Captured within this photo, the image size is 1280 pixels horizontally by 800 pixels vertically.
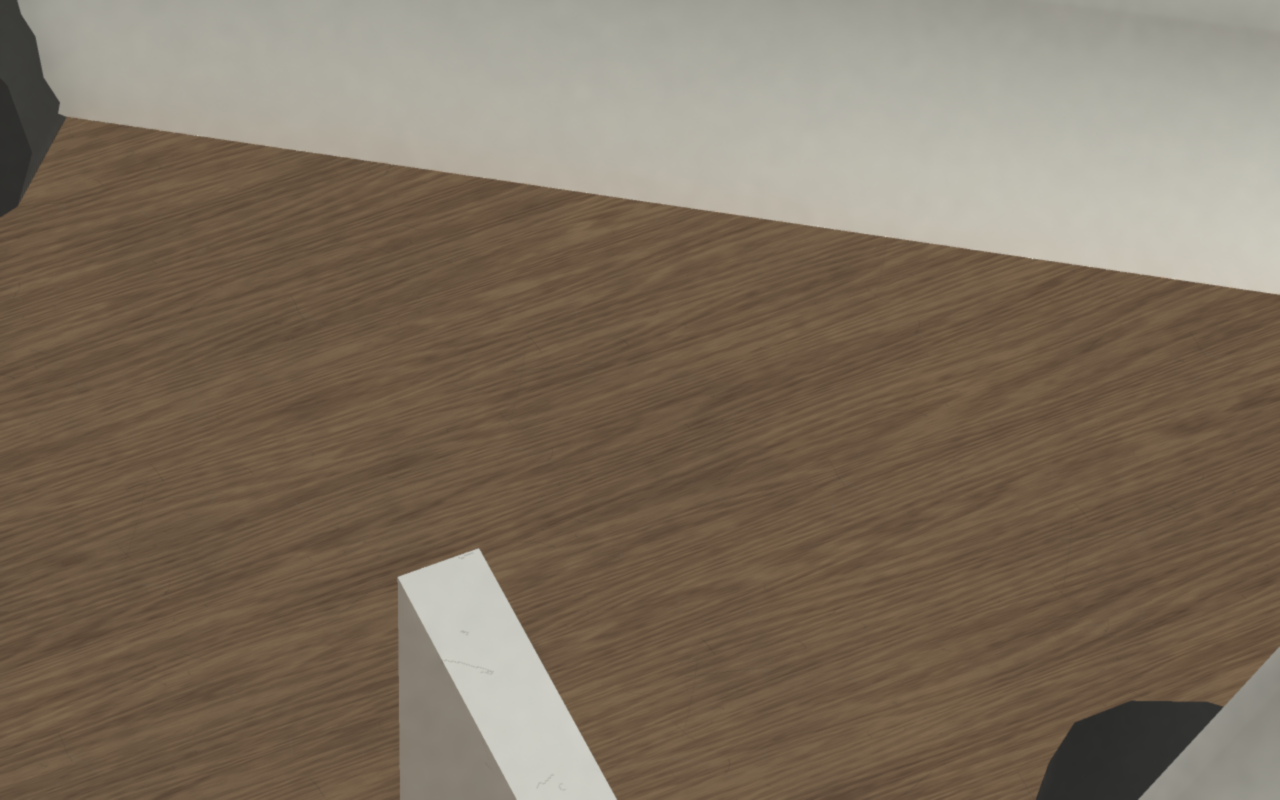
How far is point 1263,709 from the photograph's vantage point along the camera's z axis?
1.141m

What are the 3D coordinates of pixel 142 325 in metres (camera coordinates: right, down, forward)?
(-0.225, -0.034, 2.414)

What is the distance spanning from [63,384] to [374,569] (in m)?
0.174

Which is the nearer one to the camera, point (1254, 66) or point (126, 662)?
point (1254, 66)

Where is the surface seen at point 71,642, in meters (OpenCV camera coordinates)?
(-0.245, 0.105, 2.305)

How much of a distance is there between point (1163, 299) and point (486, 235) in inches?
12.25

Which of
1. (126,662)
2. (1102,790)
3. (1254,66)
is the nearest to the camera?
(1254,66)

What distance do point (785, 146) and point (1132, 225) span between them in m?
0.070

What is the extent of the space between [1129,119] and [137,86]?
0.698 ft

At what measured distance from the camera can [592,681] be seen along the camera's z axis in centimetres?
230.0

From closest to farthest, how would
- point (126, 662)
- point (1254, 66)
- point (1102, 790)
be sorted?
point (1254, 66) < point (1102, 790) < point (126, 662)

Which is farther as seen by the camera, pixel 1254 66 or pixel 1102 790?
pixel 1102 790

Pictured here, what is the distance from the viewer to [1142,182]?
100.1cm

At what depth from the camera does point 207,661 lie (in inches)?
90.58

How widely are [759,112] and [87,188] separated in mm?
1463

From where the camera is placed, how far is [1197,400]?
2405mm

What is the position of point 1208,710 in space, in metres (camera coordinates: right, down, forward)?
(0.132, 0.072, 1.242)

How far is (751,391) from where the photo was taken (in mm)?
2401

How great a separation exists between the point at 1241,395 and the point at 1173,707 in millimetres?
1172

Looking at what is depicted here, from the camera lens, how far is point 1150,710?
1249mm

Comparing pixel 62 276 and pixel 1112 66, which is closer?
pixel 1112 66

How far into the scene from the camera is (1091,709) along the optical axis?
7.542 feet

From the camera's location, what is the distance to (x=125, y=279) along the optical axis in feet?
7.973
